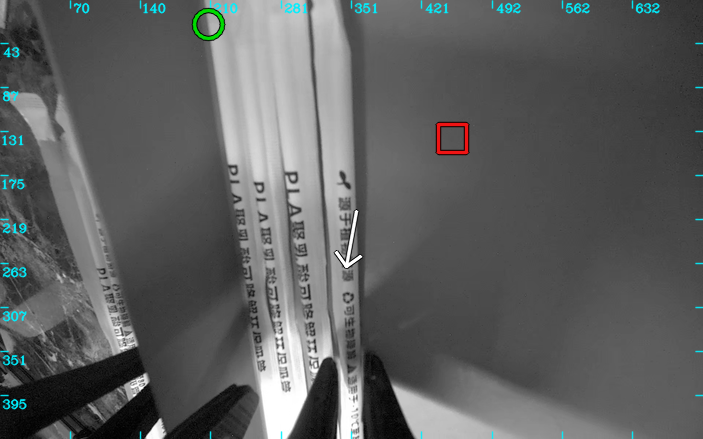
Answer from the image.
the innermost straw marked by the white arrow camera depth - 8 centimeters
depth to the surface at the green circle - 8 centimeters
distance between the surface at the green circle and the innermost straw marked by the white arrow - 8 centimeters
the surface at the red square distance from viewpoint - 7 centimeters
